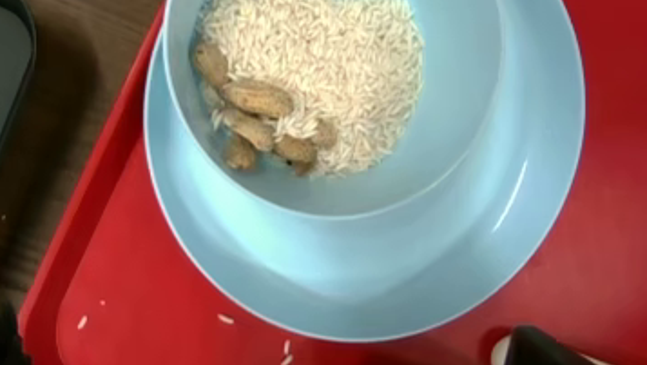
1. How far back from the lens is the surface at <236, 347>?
0.261 m
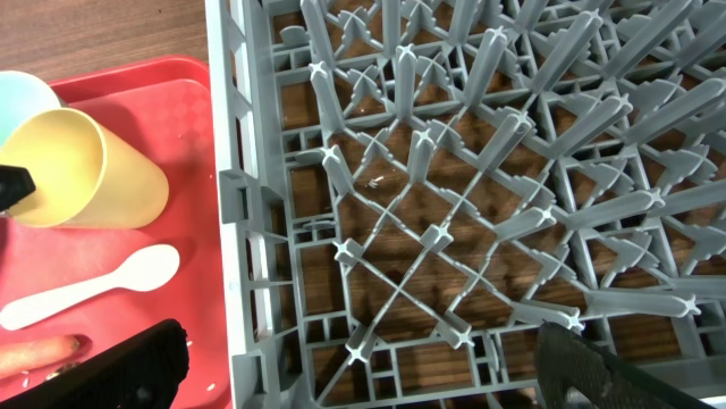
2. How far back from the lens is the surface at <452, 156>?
0.291 m
